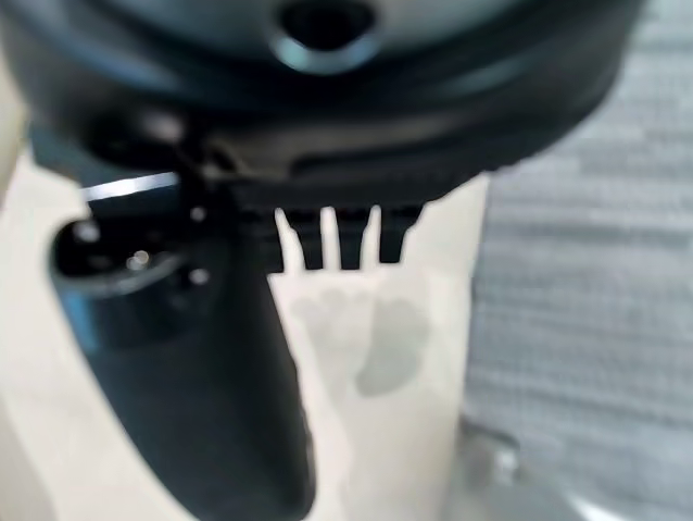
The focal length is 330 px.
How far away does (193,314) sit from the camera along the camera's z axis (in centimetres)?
6.2

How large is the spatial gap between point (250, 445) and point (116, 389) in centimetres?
3.3

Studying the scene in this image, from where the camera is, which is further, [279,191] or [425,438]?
[425,438]

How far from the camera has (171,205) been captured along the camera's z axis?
57 millimetres

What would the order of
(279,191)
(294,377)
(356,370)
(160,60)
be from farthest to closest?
1. (356,370)
2. (294,377)
3. (279,191)
4. (160,60)

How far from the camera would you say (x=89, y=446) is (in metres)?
0.275

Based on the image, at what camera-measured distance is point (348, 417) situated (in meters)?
0.213

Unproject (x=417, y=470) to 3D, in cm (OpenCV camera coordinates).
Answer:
(4.8, 14.2, 21.8)

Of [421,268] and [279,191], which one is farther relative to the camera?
[421,268]

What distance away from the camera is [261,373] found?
3.03 inches

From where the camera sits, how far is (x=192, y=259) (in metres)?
0.060

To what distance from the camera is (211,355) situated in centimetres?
6.6

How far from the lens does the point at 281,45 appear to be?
4.5 centimetres

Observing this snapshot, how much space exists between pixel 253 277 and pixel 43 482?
0.381 metres

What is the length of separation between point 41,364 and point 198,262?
39.9cm

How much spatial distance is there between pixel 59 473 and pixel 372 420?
291 mm

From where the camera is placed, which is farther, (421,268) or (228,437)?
(421,268)

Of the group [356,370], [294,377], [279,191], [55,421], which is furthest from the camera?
[55,421]

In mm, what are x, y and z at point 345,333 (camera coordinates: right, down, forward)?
(-1, 51, 228)

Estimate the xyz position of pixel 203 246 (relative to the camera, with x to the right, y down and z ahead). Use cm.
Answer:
(-2.7, -0.3, 6.2)

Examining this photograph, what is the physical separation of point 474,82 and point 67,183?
0.497m

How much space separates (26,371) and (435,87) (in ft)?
1.527

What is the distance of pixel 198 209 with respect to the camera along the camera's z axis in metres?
0.060
